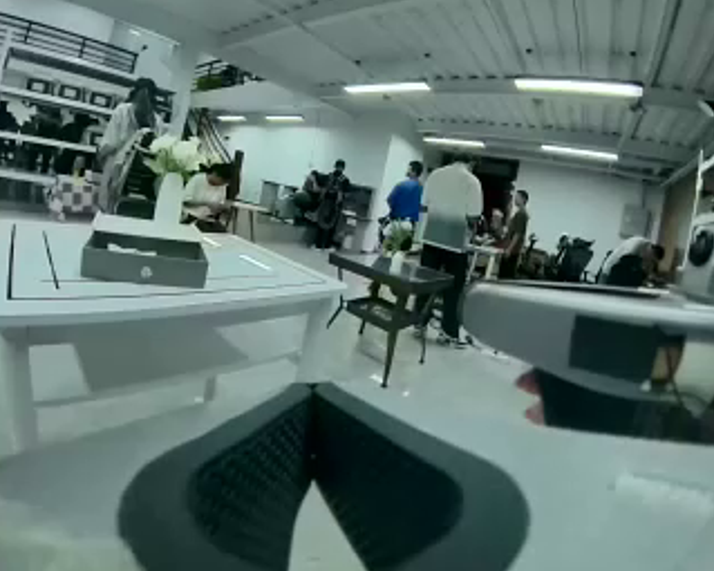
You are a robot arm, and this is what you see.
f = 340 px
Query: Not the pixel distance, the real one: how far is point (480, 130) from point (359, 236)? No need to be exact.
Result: 103in
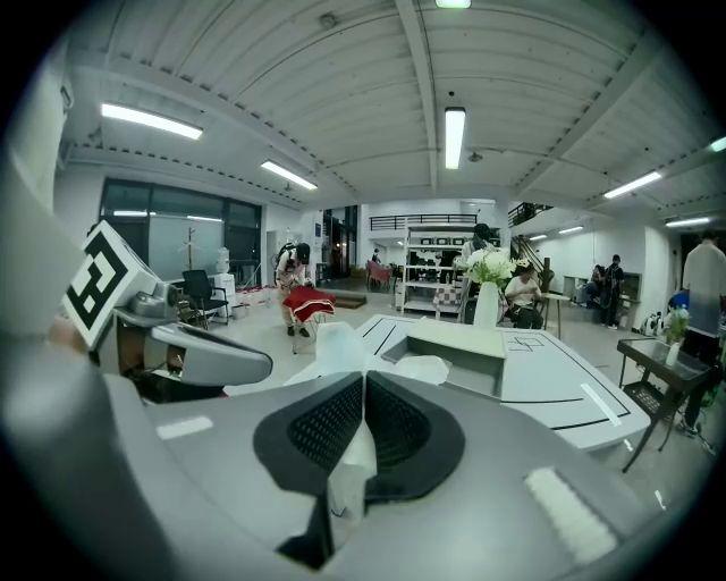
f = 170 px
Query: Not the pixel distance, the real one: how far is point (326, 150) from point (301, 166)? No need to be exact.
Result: 27in
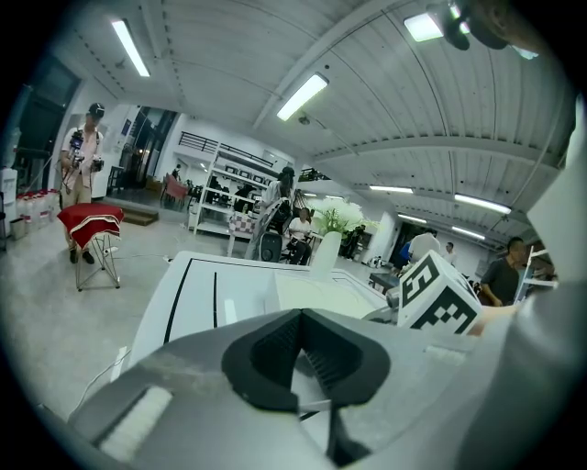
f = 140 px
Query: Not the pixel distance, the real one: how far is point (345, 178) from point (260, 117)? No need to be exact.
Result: 120in
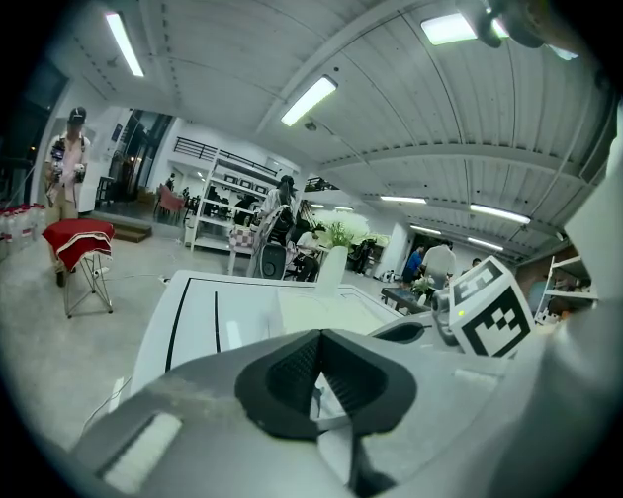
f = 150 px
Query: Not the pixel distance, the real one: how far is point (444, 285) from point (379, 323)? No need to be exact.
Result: 86in
